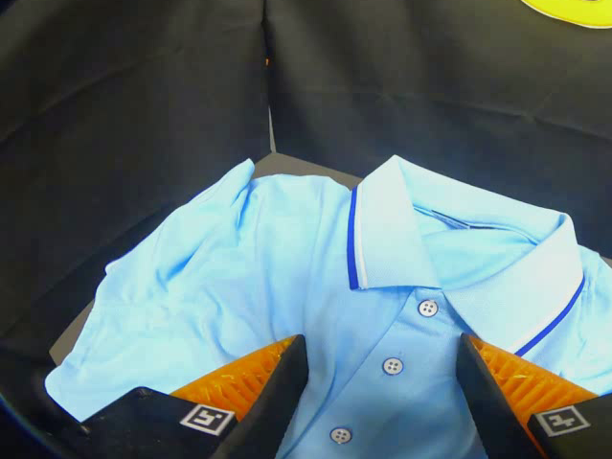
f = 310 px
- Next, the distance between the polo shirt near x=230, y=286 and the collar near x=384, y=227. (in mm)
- roughly 100 millimetres
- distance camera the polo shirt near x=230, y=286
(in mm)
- It's 180 millimetres away.
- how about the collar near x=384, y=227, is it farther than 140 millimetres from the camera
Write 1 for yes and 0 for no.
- 1
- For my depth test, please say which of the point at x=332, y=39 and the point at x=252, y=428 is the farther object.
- The point at x=332, y=39 is further.
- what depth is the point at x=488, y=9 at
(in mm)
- 384 millimetres from the camera.
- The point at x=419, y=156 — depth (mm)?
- Roughly 678 millimetres from the viewpoint.
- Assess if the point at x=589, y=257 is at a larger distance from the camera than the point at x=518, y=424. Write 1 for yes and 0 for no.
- 1
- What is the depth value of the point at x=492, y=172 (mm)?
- Roughly 622 millimetres.
